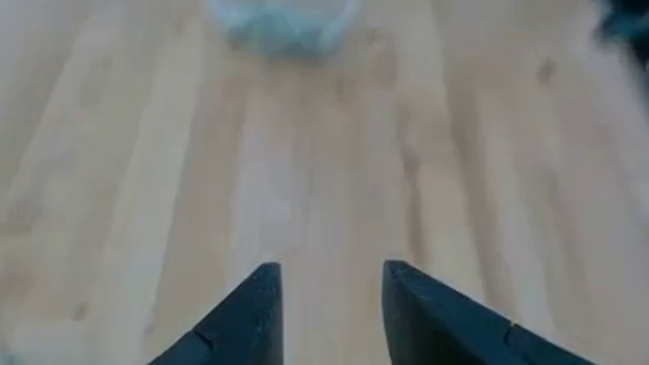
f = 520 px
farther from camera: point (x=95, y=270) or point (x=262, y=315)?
point (x=95, y=270)
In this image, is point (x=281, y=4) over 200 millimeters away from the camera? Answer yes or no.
Yes
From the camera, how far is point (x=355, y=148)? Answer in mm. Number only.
453
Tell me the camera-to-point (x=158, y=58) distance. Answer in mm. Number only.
507
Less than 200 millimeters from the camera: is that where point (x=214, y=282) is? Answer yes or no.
No
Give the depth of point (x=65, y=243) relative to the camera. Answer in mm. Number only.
381
